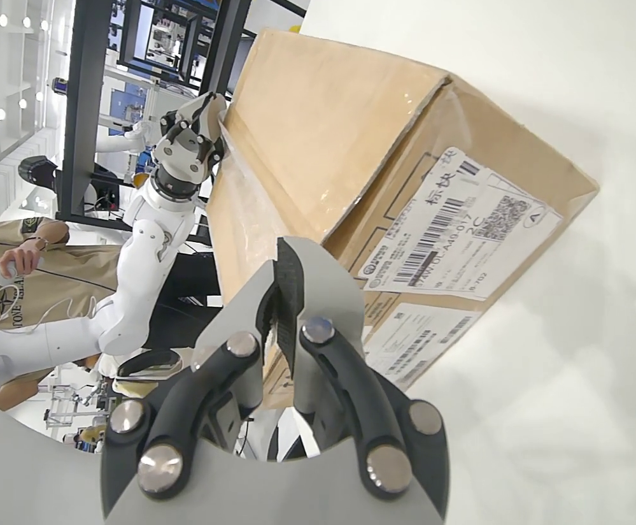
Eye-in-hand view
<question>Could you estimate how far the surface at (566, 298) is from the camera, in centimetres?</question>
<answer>~20.6 centimetres</answer>
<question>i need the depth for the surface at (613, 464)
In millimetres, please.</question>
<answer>~175 millimetres</answer>
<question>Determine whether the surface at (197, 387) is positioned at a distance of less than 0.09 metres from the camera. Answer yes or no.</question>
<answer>yes</answer>
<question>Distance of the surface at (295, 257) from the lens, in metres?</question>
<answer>~0.105 metres</answer>
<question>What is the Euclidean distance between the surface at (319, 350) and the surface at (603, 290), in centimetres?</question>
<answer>~20.3 centimetres</answer>
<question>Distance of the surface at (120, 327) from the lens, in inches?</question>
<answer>~21.8 inches</answer>
